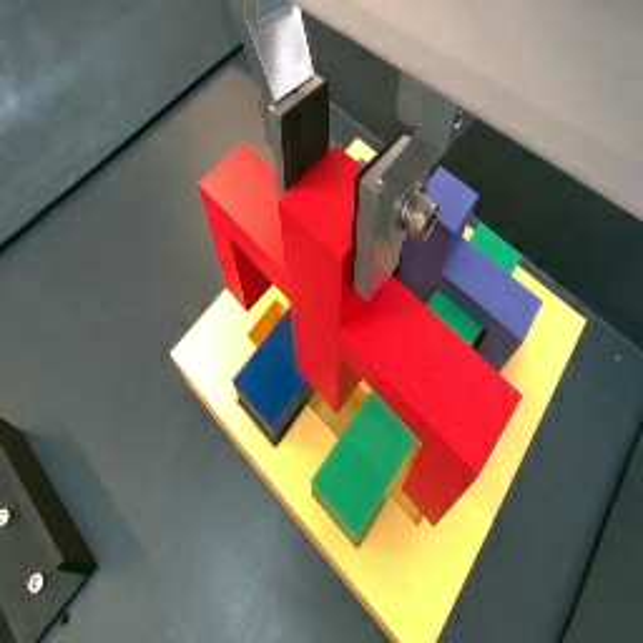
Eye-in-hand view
<question>Seen from the camera, which is farther off, the surface at (302, 154) or the surface at (337, 352)? Reply in plain English.</question>
<answer>I think the surface at (337, 352).</answer>
<question>How far is the surface at (498, 280) from where the picture was taken? Reply in plain English.</question>
<answer>Its depth is about 11 inches.</answer>
<question>Find the depth of the surface at (435, 400). Reply in plain English.</question>
<answer>The camera is 6 inches from the surface at (435, 400).</answer>
